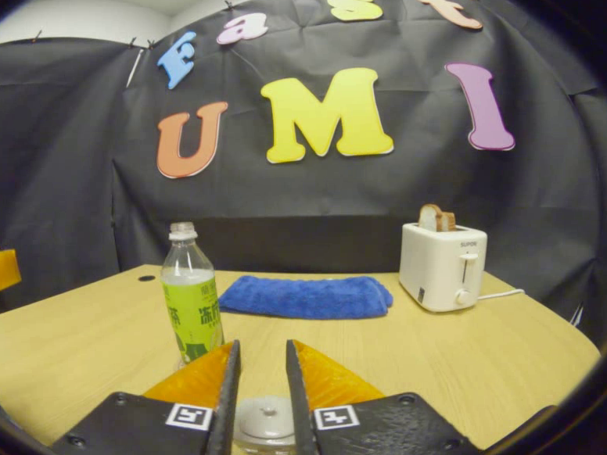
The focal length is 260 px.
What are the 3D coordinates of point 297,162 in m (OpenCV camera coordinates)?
(-0.012, -0.221, 0.746)

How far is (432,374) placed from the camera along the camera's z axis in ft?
0.79

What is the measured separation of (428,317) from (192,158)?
89.7cm

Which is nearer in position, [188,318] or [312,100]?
[188,318]

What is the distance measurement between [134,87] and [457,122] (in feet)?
4.22

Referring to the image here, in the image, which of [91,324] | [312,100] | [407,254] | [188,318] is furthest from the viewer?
[312,100]

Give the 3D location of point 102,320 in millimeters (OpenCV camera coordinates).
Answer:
(-391, 203, 362)

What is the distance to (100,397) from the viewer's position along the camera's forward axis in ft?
0.52

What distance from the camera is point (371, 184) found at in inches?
27.08

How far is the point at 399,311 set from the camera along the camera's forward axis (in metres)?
0.45

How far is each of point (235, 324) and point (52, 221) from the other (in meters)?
0.89

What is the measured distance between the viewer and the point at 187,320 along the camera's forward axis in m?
0.22

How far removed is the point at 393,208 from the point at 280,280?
0.37 m

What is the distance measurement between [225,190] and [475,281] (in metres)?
0.76

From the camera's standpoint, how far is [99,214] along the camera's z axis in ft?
2.71

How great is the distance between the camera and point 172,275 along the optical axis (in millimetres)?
223

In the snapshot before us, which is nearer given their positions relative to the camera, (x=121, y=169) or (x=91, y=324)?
(x=91, y=324)

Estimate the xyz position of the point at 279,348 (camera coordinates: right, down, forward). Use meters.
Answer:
(-0.029, 0.199, 0.338)

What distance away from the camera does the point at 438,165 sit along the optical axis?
61.8 cm

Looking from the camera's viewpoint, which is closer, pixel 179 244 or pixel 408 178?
pixel 179 244

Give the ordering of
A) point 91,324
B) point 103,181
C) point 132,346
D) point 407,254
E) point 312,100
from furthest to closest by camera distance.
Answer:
point 103,181
point 312,100
point 407,254
point 91,324
point 132,346

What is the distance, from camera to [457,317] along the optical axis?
389mm

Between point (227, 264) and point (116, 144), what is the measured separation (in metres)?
0.79
